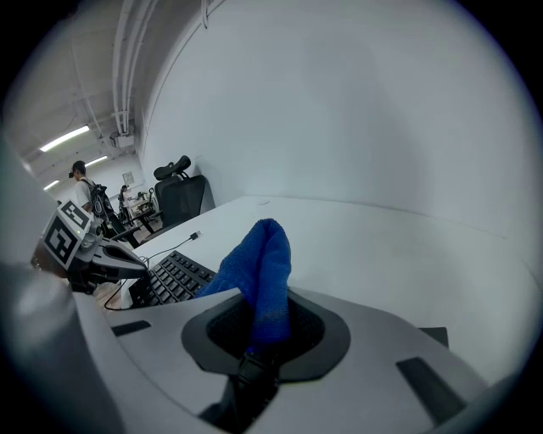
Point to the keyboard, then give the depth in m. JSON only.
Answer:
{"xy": [170, 278], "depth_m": 0.168}

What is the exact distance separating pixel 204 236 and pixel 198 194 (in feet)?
2.239

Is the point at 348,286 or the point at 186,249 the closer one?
the point at 348,286

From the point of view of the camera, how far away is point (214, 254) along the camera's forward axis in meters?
0.253

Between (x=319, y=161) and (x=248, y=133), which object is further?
(x=248, y=133)

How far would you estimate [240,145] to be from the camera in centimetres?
56.4

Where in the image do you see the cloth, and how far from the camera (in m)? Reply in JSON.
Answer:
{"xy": [262, 263], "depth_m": 0.096}

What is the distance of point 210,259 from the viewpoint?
0.783 feet

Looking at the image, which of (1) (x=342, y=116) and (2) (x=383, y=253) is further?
(1) (x=342, y=116)

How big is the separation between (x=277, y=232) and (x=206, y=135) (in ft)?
2.915

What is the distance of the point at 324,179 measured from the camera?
41.1 cm

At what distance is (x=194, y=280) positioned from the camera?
6.39 inches

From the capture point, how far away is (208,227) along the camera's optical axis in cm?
38.5

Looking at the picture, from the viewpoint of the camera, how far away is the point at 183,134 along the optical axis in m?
0.830

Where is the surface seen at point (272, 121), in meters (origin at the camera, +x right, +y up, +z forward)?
(0.013, 0.389, 0.420)

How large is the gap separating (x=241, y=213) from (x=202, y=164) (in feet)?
2.169

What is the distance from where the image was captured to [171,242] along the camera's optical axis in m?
0.328

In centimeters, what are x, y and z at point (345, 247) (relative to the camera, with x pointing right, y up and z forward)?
(13.8, -4.6, 20.9)

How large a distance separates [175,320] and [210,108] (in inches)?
36.05
